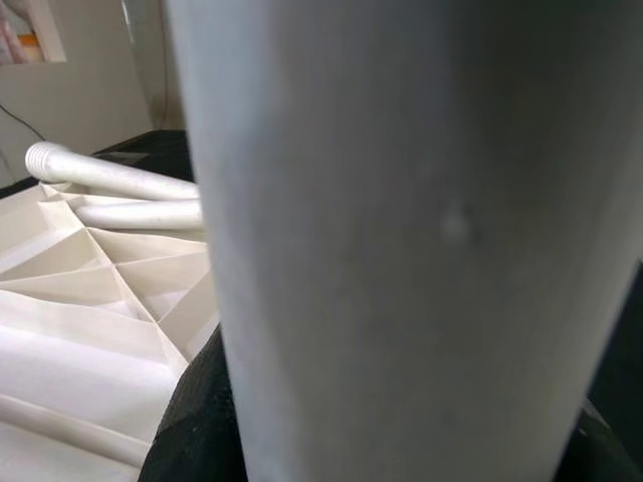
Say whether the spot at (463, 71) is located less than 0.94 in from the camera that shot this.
Nope.
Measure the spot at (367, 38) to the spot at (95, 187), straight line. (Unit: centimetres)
Around 41.2 cm, point to point.
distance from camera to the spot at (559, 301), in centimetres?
About 5.2 cm from the camera.
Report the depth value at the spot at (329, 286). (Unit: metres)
I'd estimate 0.052 m.
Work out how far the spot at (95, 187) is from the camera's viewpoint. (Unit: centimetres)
Approximately 39.0 cm.
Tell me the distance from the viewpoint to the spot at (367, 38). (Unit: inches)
Estimated at 1.6 in.
